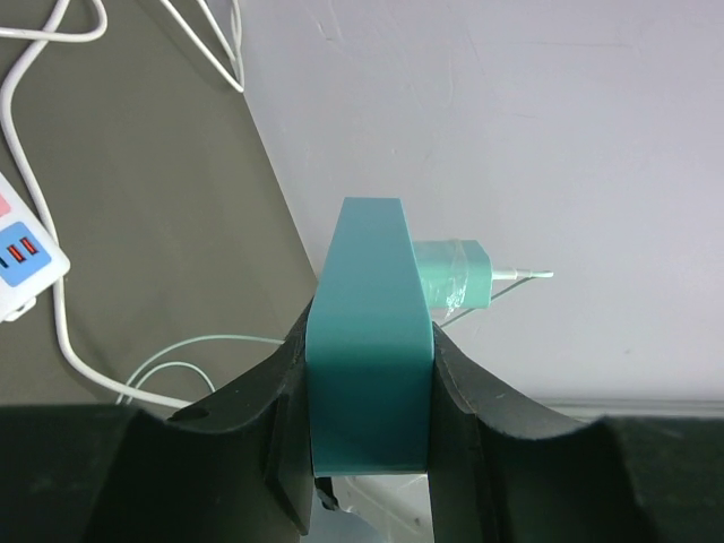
Between the teal rectangular plastic socket block at pixel x=370, y=265 and point x=222, y=111, what's the distance? [inches] A rough figure will do. Number only.
Answer: 19
Between the small pale-green fitting at pixel x=455, y=274 and point x=569, y=367, what's the distance? [inches] A rough figure will do. Number only.
Answer: 25
Between point x=430, y=454 and point x=88, y=192, what's the distance? [inches] A rough figure will do. Number only.
Answer: 15
Between point x=25, y=276 and point x=694, y=188, what's the distance? [inches] A rough figure will do. Number only.
Answer: 28
